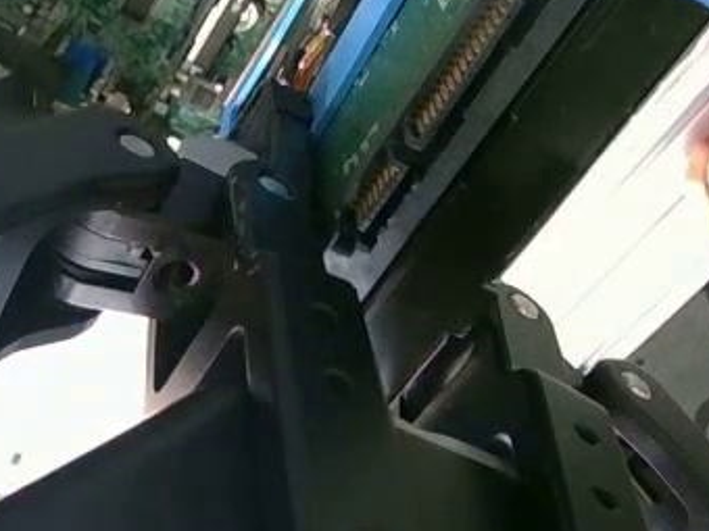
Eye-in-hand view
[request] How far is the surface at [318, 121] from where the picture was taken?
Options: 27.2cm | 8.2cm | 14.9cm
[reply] 14.9cm
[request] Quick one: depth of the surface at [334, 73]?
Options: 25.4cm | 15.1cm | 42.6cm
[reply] 15.1cm
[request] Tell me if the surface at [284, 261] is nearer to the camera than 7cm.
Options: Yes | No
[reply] No
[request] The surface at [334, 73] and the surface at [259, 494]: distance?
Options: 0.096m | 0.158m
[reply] 0.096m
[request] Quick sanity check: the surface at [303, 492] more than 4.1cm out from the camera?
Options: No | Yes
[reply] Yes
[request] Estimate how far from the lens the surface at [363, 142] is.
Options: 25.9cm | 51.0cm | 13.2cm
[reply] 13.2cm
